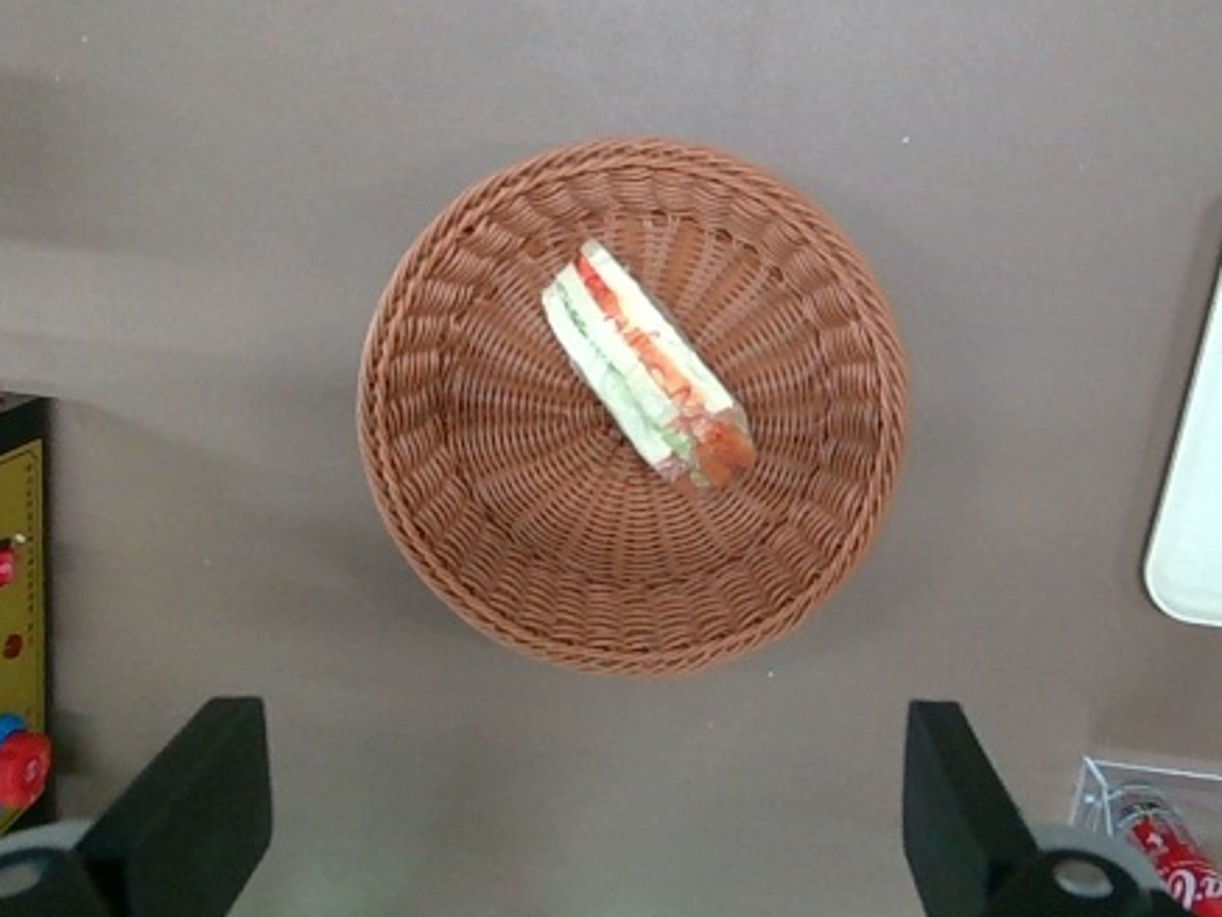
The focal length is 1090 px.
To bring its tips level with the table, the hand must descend 46.7 cm.
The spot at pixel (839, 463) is 2.6 cm above the table.
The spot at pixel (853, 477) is 3.6 cm above the table.
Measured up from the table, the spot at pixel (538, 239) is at 1.7 cm.
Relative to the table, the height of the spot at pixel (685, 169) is 5.2 cm.
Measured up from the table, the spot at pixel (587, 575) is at 2.0 cm.
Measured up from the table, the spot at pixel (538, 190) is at 4.8 cm.
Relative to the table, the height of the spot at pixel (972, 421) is 0.0 cm.
